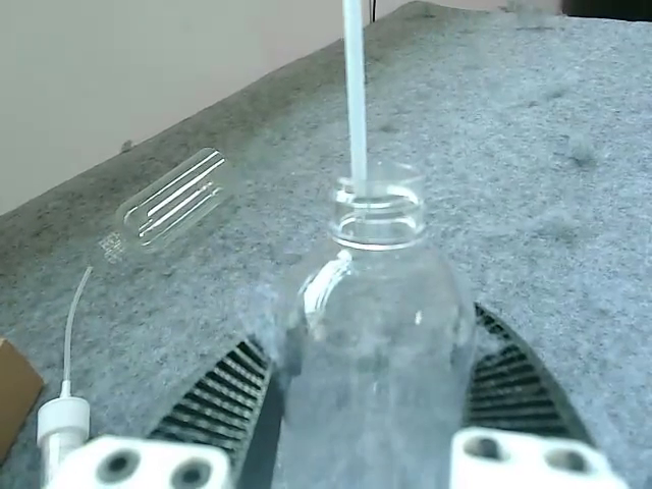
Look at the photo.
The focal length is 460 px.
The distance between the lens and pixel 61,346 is 288 mm.
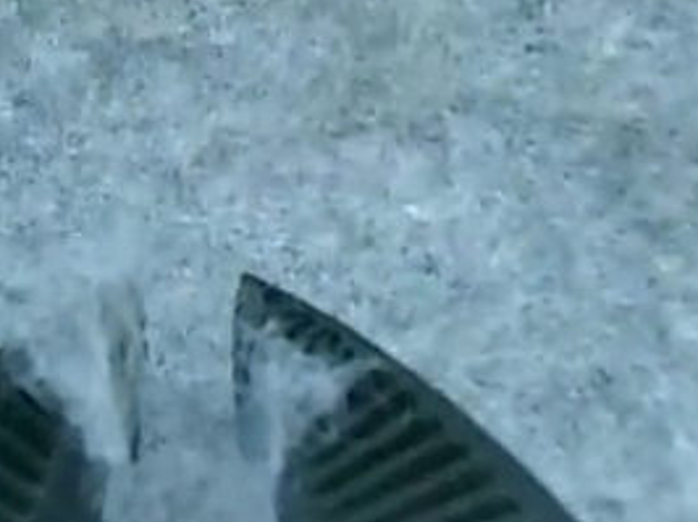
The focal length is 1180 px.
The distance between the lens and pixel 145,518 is 135 mm.
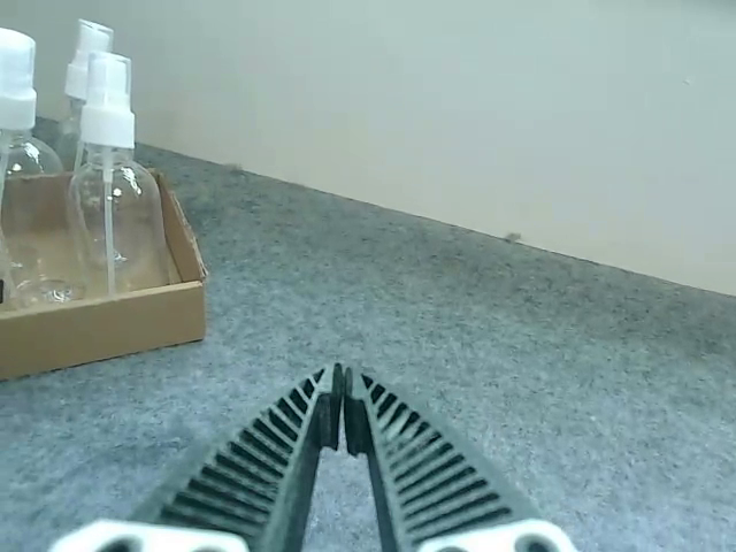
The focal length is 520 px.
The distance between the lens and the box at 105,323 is 264 mm.
